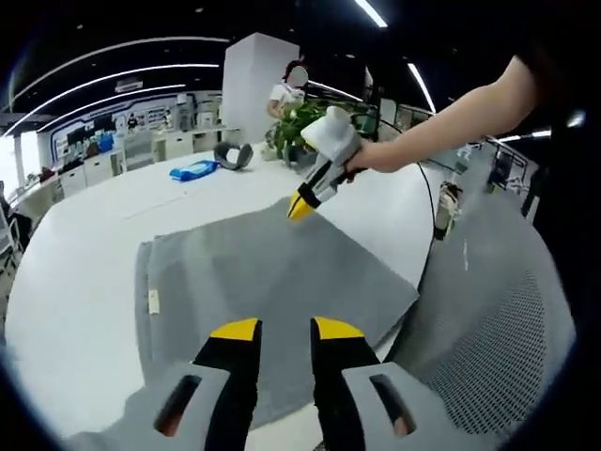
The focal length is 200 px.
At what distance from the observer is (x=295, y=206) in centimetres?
35.7

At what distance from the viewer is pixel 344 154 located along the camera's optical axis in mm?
271

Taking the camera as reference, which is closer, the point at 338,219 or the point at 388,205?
the point at 338,219

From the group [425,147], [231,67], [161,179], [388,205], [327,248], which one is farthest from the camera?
[231,67]

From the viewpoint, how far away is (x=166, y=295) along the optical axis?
0.730 feet

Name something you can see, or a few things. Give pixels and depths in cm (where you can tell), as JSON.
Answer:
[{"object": "white table", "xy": [75, 272]}, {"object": "blue pack", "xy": [194, 170], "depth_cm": 62.5}, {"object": "grey mesh chair", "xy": [488, 319]}, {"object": "grey towel", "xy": [272, 282], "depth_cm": 27.0}, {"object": "small white tag", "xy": [153, 301], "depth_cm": 20.9}, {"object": "green plant", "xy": [300, 118], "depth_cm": 70.3}]

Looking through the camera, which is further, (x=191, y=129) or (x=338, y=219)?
(x=191, y=129)

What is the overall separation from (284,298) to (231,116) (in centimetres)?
382.5

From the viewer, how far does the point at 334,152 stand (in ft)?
0.880

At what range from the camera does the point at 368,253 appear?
344 mm

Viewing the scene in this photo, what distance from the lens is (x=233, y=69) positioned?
2756 millimetres

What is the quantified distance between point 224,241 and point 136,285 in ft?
0.573

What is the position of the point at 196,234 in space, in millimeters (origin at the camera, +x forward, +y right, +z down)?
(348, -185, 11)

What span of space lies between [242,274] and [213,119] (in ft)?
12.632

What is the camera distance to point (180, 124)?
2.655 m

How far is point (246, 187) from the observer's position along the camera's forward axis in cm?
57.0

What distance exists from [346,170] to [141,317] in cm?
36.8

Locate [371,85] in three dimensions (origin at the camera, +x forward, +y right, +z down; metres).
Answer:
(1.589, 0.821, -1.512)
